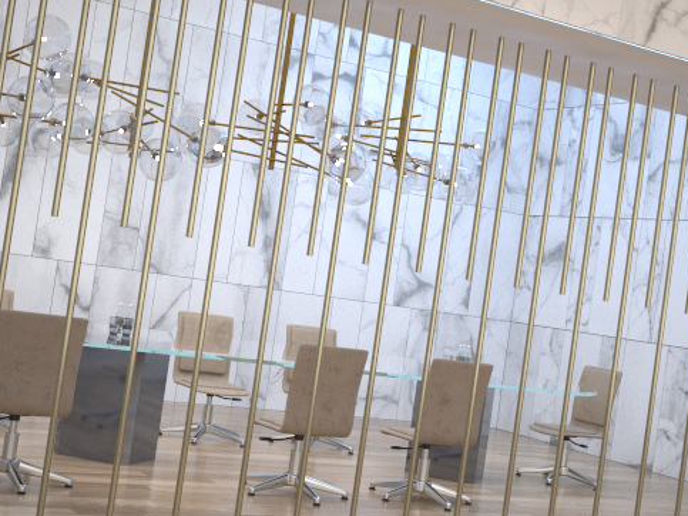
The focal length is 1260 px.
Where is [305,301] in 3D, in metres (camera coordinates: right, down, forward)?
(-0.40, 0.46, 13.37)

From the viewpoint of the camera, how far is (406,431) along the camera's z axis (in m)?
8.62

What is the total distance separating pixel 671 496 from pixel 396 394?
13.1 ft

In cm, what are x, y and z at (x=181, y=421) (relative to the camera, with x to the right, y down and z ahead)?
(-143, 144, 1124)

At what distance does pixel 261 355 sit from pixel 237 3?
8779mm

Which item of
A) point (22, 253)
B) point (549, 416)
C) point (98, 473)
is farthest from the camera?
point (549, 416)

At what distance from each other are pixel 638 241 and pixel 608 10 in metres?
8.28

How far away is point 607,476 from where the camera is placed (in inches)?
451

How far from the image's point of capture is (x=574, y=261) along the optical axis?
1381 centimetres

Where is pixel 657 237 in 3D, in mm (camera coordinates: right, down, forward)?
(1372, -90, 5486)

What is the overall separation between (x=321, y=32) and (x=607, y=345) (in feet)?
14.6

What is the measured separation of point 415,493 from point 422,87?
243 inches

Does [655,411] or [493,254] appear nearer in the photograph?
[493,254]

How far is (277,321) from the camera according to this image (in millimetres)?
13223

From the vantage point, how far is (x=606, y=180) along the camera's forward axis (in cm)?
1353

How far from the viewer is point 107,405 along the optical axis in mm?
8456

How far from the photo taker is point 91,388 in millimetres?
8495

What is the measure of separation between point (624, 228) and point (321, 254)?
3208 mm

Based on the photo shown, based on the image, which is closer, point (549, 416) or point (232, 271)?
point (232, 271)

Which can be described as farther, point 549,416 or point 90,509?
point 549,416

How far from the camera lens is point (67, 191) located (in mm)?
12094

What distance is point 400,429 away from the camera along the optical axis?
8670 mm

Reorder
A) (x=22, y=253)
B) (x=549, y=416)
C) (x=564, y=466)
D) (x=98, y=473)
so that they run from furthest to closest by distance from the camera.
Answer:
1. (x=549, y=416)
2. (x=22, y=253)
3. (x=564, y=466)
4. (x=98, y=473)
